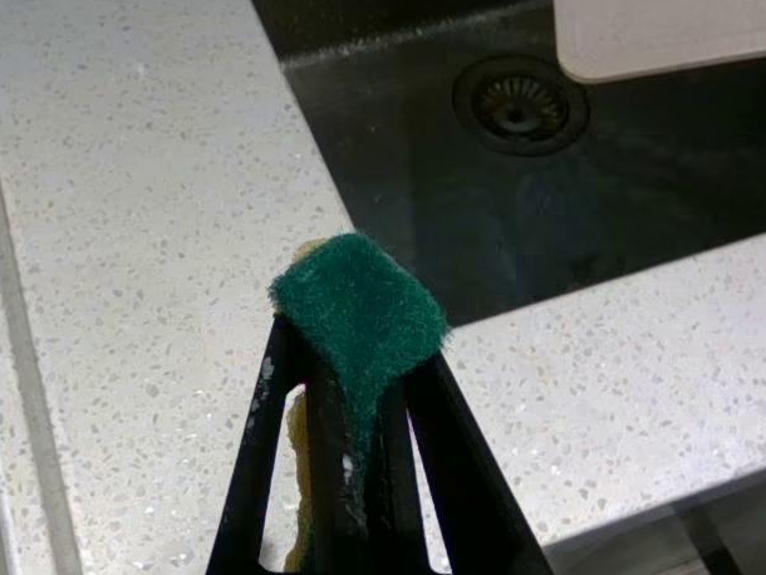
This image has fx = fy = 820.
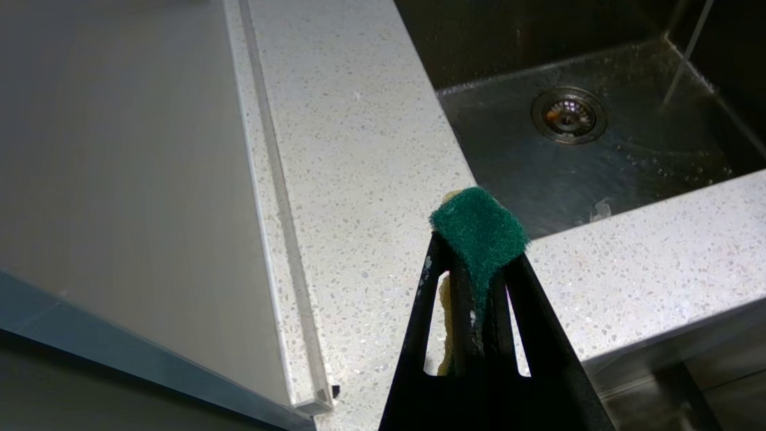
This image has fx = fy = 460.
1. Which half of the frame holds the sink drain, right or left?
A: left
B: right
B
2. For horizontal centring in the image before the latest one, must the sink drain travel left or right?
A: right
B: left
B
